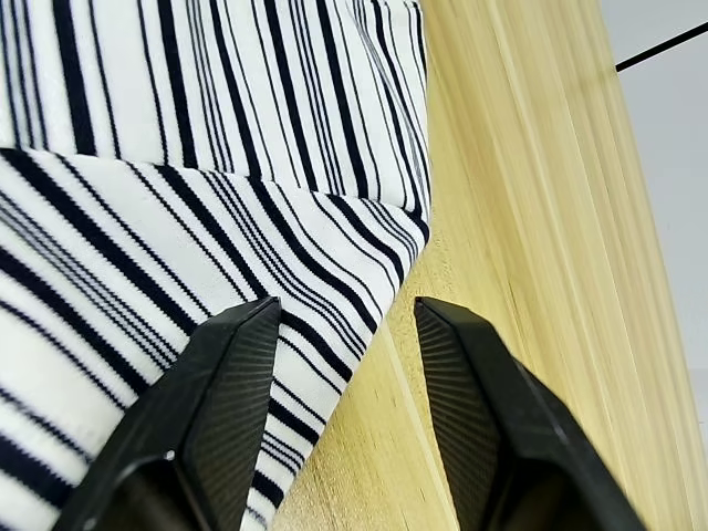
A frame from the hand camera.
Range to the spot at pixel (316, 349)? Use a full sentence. The spot at pixel (316, 349) appears at a camera distance of 11.0 centimeters.
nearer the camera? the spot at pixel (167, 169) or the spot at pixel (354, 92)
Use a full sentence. Between the spot at pixel (167, 169) and the spot at pixel (354, 92), the one more in the foreground is the spot at pixel (167, 169).
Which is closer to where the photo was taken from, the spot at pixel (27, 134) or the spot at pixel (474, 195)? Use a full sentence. Of the two, the spot at pixel (27, 134) and the spot at pixel (474, 195), the one nearest the camera is the spot at pixel (27, 134).
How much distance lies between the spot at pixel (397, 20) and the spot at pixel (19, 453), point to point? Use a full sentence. In the real scene, the spot at pixel (397, 20) and the spot at pixel (19, 453) are separated by 19.8 centimeters, point to point.
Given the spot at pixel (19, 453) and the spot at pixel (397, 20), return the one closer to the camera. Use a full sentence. Of the spot at pixel (19, 453) and the spot at pixel (397, 20), nearest the camera position is the spot at pixel (19, 453).
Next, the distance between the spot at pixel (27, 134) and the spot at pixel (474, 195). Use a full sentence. The spot at pixel (27, 134) and the spot at pixel (474, 195) are 18.2 centimeters apart.
